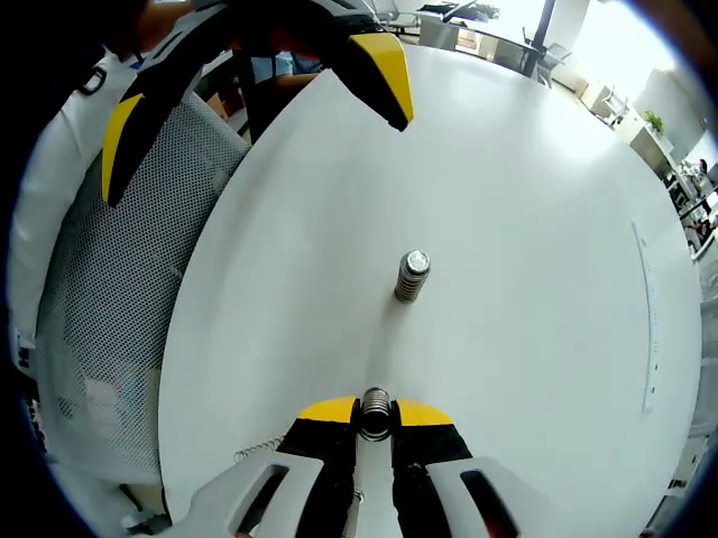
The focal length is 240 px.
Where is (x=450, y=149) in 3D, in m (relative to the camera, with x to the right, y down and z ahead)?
(0.085, -0.144, 0.209)

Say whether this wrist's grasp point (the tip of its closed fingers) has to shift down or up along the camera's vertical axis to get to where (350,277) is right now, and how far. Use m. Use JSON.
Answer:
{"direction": "up", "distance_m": 0.069}

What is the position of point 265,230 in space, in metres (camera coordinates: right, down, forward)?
(-0.089, -0.048, 0.186)

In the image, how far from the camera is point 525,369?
0.15 m

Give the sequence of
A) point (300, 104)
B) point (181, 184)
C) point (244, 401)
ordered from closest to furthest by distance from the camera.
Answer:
1. point (244, 401)
2. point (181, 184)
3. point (300, 104)

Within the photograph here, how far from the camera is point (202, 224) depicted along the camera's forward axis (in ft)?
0.70

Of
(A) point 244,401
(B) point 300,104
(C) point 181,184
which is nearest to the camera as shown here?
(A) point 244,401

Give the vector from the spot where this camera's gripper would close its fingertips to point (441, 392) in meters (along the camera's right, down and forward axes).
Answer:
(0.045, 0.011, 0.020)

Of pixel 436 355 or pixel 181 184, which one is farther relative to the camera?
pixel 181 184

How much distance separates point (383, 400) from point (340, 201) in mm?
156

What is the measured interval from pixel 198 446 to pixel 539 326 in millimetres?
308

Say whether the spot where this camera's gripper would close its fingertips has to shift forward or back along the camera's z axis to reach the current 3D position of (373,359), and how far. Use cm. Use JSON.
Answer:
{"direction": "forward", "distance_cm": 2.9}

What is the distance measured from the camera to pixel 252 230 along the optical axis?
0.19m

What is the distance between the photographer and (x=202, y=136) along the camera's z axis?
174 millimetres

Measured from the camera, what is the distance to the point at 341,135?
0.22 metres

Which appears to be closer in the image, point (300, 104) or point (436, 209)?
point (436, 209)

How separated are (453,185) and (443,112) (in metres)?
0.14

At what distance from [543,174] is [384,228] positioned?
214 mm

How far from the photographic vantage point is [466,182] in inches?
7.68

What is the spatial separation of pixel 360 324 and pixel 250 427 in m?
0.12

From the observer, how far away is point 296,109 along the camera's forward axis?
9.54 inches

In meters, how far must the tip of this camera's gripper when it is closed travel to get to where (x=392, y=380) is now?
0.03

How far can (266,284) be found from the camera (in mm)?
172

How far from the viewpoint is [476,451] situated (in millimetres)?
130

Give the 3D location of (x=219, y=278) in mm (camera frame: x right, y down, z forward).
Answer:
(-128, -7, 175)

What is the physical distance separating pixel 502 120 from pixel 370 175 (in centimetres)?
22.7
